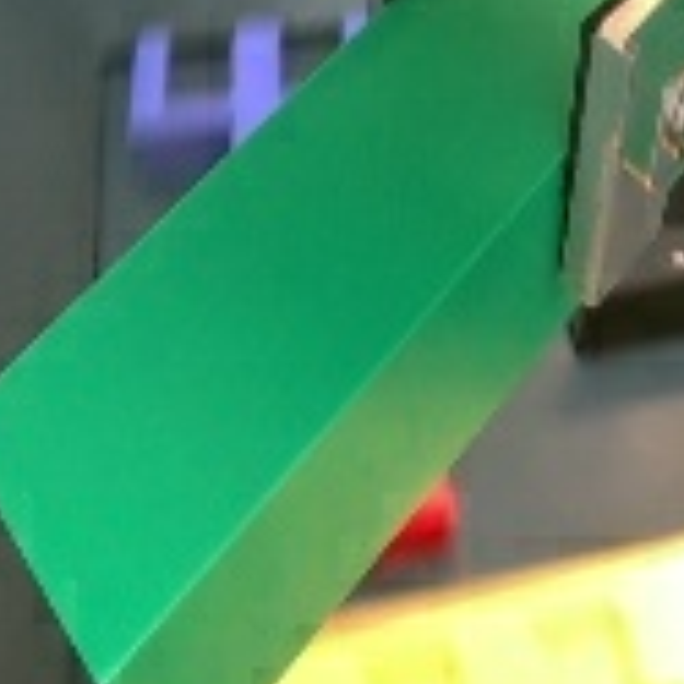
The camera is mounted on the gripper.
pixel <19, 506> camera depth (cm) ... 12.1
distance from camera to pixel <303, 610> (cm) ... 14.2
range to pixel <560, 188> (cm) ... 14.0
